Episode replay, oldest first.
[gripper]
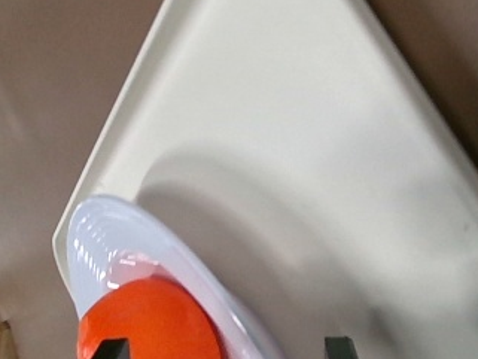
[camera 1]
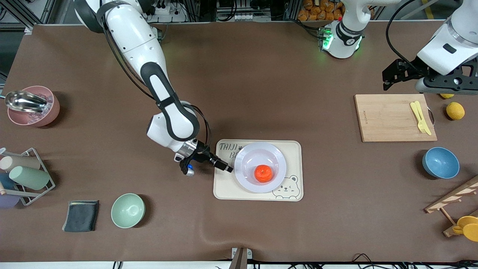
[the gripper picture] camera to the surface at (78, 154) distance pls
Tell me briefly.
It's about 38.3 centimeters away.
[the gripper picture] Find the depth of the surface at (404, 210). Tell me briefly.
It's 16.7 centimeters away.
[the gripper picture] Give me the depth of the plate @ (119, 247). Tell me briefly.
It's roughly 28.6 centimeters from the lens.
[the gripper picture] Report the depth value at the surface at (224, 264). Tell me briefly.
Looks like 26.9 centimeters.
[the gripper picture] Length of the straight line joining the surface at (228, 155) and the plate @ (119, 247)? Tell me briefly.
Roughly 8.7 centimeters.
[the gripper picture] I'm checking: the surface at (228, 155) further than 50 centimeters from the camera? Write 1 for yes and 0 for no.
0
